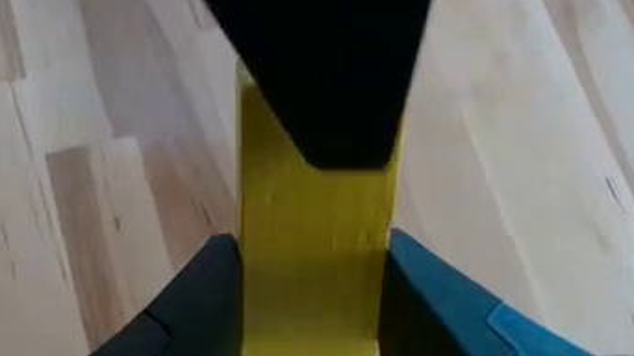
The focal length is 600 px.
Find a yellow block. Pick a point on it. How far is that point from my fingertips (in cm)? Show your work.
Where the fingertips would meet: at (304, 257), depth: about 10.9 cm
Yellow block: at (317, 212), depth: about 9.1 cm
Ahead = object depth - fingertip depth = 9.1 - 10.9 = -1.8 cm
Right of the fingertips: about 0.0 cm
Down from the fingertips: about -1.0 cm
Distance = sqrt(ahead^2 + right^2 + down^2) = sqrt((-1.8)^2 + 0.0^2 + (-1.0)^2) = 2.1 cm
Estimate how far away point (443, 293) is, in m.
0.080
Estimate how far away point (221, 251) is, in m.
0.098
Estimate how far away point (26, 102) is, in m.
0.293
